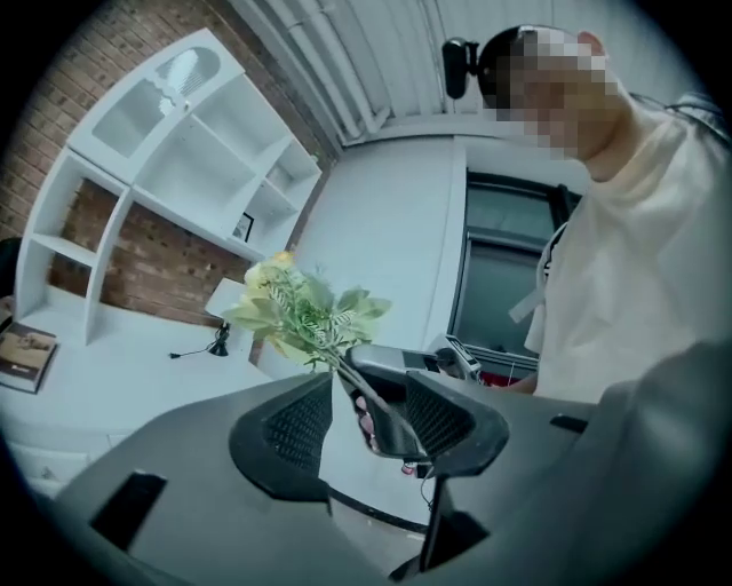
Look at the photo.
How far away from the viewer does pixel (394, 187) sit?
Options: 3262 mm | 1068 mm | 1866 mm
1068 mm
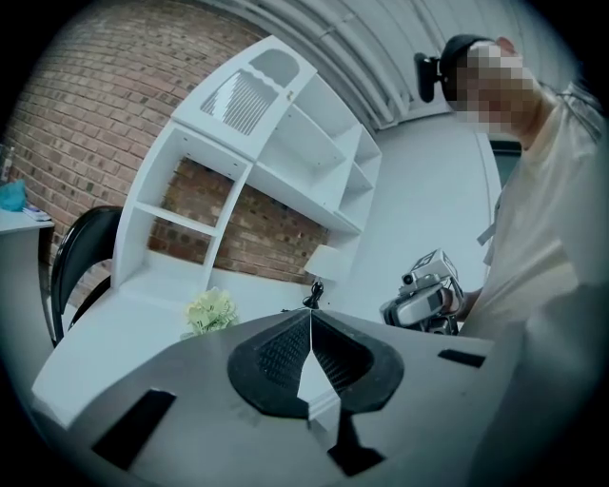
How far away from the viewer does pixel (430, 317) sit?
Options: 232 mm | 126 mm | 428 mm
126 mm
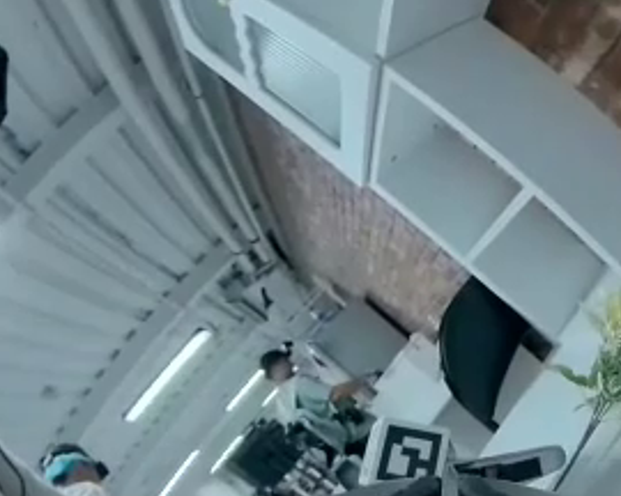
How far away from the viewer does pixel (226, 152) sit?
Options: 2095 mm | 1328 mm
2095 mm
